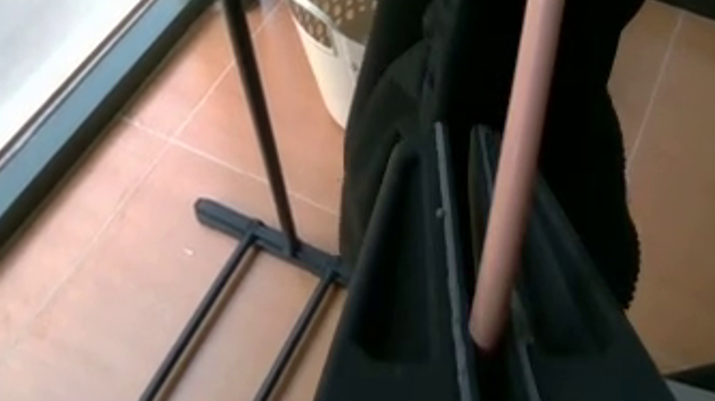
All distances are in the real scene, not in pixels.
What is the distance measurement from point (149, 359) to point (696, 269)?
3.155 feet

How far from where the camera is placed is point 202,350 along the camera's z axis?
1.175 metres

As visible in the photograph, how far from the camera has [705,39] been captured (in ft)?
4.860

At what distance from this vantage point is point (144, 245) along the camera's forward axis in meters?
1.276

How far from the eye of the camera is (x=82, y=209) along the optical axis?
1318mm

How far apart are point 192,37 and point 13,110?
0.389 m

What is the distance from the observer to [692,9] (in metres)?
1.523

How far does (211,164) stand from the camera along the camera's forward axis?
53.51 inches

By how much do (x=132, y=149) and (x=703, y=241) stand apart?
3.597 feet

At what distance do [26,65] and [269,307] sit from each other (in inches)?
24.97

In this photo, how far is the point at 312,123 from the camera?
1397mm

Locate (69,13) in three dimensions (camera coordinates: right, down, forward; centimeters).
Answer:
(-54.3, -35.5, 134.9)

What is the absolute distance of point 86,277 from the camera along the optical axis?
125.1 centimetres

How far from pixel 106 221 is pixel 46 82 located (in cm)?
30.3

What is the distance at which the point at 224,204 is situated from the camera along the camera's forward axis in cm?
130.7

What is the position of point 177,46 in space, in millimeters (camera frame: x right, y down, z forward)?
(-382, -331, 1508)

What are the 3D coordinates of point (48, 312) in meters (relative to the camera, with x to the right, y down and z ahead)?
(-0.522, 0.188, 1.223)

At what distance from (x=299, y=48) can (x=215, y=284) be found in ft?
1.838
